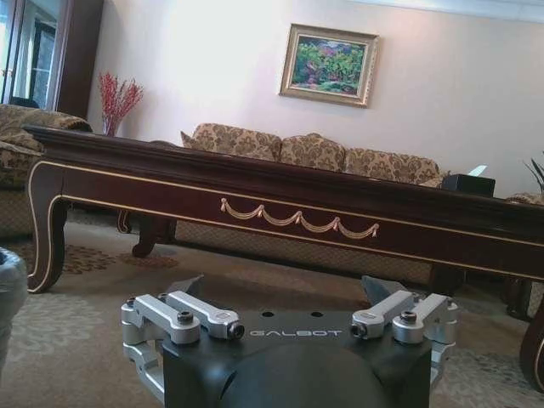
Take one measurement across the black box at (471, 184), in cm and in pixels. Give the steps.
True size ≈ 16.6 cm
Edges: (443, 180), (493, 188)
Size in pixels = √((493 - 443)² + (188 - 180)²) = 51 px
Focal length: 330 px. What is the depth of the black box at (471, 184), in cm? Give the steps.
Depth = focal length · true size / size in pixels = 330 · 16.6 / 51 = 107.4 cm
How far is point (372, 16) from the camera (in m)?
2.963
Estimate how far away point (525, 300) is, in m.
1.697
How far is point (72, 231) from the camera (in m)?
2.049
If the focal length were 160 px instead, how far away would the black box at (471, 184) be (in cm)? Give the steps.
Depth = focal length · true size / size in pixels = 160 · 16.6 / 51 = 52.1 cm
